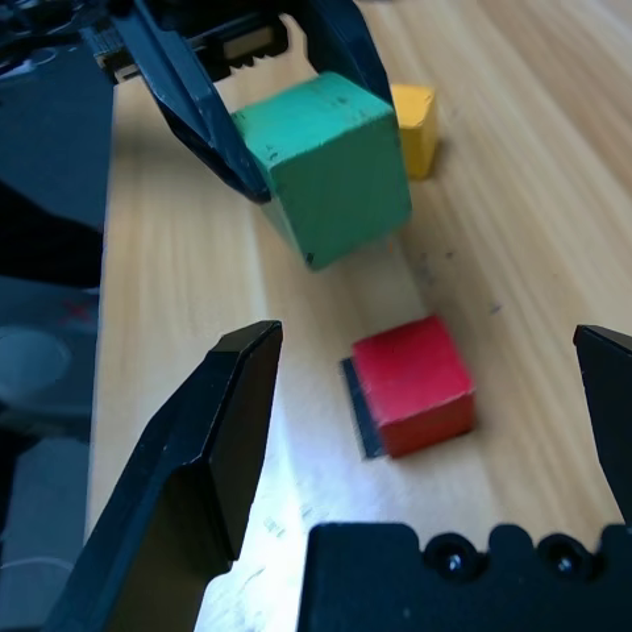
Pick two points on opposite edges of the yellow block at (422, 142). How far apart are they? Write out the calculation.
Real size ≈ 5.6 cm
Edge pixels: (412, 85), (429, 175)
Apparent size = sqrt((429 - 412)^2 + (175 - 85)^2) = 92 px
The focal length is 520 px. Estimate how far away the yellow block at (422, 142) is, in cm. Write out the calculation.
Depth = focal length * real size / apparent size = 520 * 5.6 / 92 = 31.7 cm
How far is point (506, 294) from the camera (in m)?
0.27
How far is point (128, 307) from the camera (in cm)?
29.1
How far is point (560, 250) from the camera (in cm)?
28.6
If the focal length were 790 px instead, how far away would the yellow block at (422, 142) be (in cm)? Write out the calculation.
Depth = focal length * real size / apparent size = 790 * 5.6 / 92 = 48.1 cm
